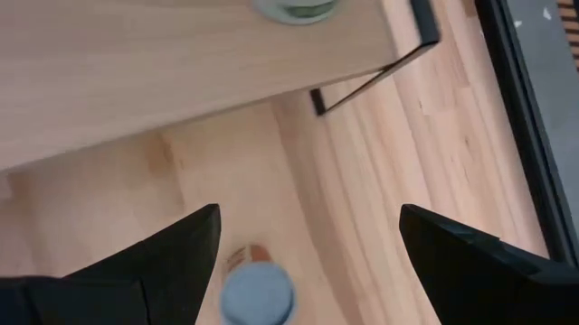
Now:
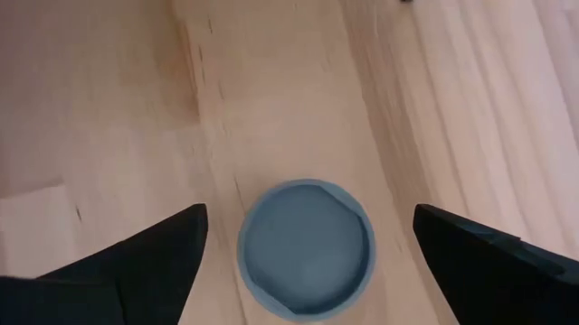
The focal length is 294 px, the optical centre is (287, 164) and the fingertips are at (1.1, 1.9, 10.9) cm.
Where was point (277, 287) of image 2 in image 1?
[241, 322]
